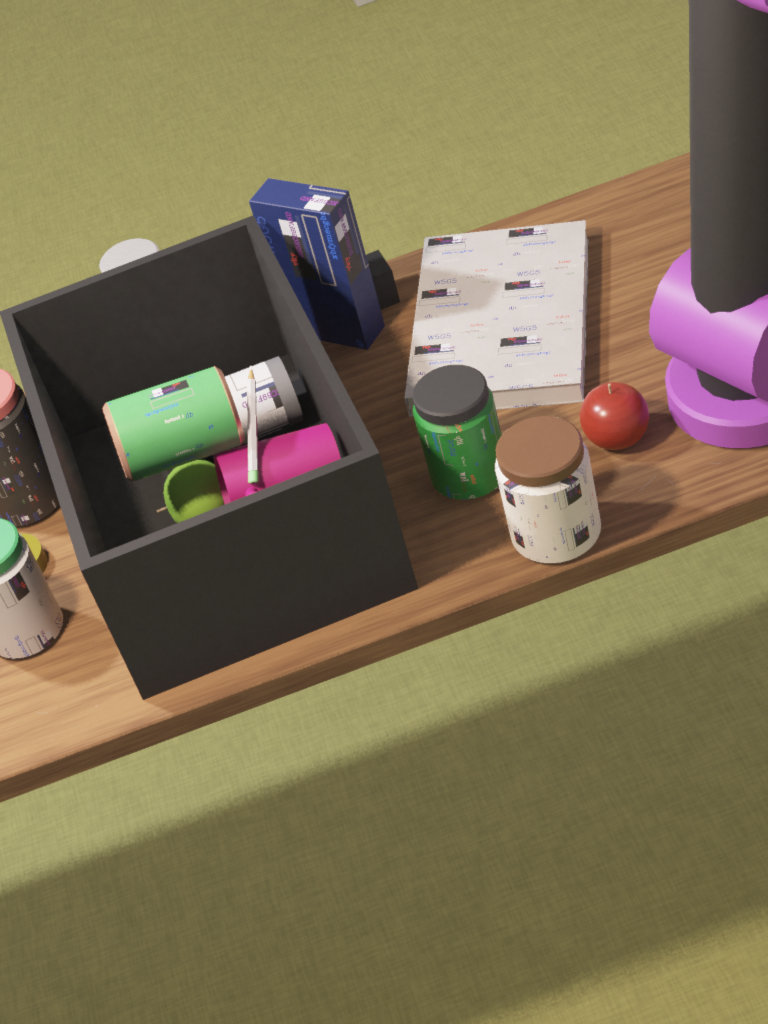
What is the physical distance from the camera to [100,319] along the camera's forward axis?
69.84 inches

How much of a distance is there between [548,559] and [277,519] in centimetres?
24.9

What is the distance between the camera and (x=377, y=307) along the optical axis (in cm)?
185.7

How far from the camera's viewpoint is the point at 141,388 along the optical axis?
1843 mm

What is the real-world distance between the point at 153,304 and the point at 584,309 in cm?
42.7

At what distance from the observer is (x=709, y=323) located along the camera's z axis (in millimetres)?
1594

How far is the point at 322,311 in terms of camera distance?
1.848m

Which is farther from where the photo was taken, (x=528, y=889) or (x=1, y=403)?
(x=528, y=889)

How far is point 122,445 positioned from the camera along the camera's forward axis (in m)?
1.590

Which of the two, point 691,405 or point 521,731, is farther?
point 521,731

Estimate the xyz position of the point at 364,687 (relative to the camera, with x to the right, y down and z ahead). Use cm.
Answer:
(-2.7, 23.9, 249.6)

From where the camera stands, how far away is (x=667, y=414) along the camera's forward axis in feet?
5.595

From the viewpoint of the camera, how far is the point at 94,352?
1796 millimetres

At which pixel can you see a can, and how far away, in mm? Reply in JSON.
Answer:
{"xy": [174, 423], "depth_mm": 1596}

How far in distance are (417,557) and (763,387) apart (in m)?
0.340

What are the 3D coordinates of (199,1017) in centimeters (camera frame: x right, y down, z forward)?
(-22.1, 60.6, 219.3)

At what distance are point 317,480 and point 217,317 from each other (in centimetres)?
38.0

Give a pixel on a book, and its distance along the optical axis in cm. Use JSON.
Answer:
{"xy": [506, 312], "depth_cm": 181.6}

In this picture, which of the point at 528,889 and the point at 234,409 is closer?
the point at 234,409
